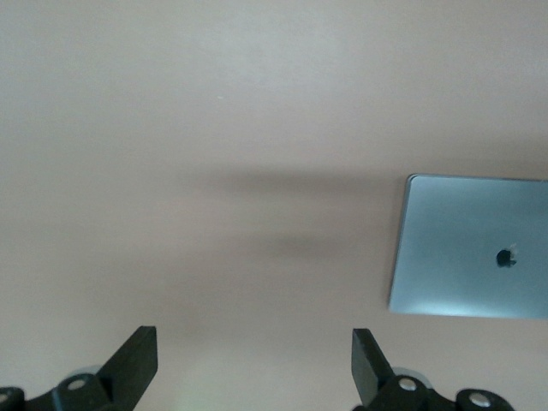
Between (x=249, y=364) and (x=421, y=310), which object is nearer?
(x=421, y=310)

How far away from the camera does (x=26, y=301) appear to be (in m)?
0.507

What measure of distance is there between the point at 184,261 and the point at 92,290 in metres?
0.154

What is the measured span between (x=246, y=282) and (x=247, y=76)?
0.285m

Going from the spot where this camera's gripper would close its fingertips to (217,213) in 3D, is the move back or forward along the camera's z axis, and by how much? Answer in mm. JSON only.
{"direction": "forward", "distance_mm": 298}

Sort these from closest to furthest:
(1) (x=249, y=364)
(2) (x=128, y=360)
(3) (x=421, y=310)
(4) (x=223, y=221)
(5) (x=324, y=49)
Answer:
(2) (x=128, y=360) → (5) (x=324, y=49) → (4) (x=223, y=221) → (3) (x=421, y=310) → (1) (x=249, y=364)

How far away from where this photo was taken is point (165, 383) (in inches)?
21.56

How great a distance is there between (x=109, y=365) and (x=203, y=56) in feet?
1.243

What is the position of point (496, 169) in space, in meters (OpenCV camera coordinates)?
(0.295, -0.053, 0.441)

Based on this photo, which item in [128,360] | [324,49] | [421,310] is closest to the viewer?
[128,360]

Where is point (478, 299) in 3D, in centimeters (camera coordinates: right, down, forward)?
(30.0, 13.4, 49.0)

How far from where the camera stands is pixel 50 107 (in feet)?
1.392

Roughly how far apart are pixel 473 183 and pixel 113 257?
0.515m

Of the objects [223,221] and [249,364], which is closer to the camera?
[223,221]

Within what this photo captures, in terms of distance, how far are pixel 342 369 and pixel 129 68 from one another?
53.5 centimetres

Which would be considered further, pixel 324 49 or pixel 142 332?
pixel 324 49

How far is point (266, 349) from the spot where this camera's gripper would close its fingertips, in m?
0.395

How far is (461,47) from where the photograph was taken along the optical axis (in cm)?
39.9

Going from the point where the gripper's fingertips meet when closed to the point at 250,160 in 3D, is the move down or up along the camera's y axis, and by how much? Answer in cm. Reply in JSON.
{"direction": "up", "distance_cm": 12.7}

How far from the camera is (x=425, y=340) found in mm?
517

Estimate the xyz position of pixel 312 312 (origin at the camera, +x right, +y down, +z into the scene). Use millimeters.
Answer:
(54, 157, 505)

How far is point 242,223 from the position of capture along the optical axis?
0.466m

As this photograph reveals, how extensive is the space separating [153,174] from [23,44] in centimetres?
21.6

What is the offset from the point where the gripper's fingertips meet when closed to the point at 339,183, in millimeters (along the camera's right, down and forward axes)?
(95, -97, 285)

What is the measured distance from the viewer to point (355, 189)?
0.451 m

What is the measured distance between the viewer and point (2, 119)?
0.429 m

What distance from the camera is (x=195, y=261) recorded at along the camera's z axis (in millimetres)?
483
